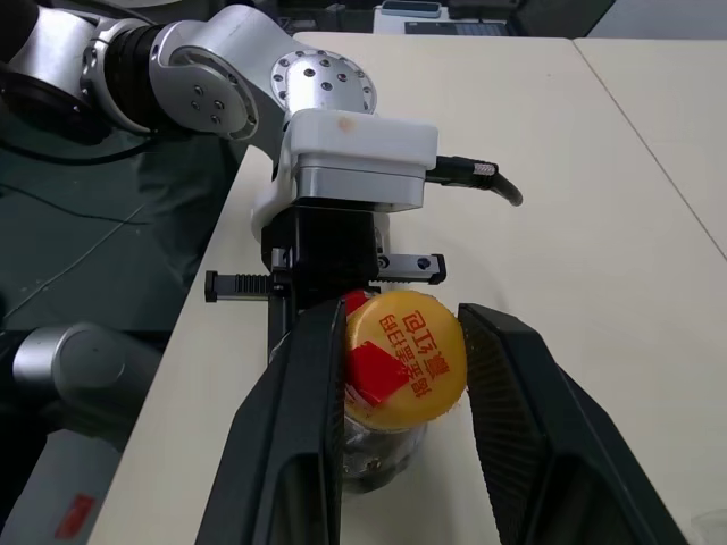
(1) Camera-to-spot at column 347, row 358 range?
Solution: Roughly 8.7 centimetres
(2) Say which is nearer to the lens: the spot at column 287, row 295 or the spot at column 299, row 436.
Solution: The spot at column 299, row 436
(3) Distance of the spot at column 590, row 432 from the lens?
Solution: Roughly 6.2 centimetres
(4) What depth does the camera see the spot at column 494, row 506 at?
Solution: Roughly 7.6 centimetres
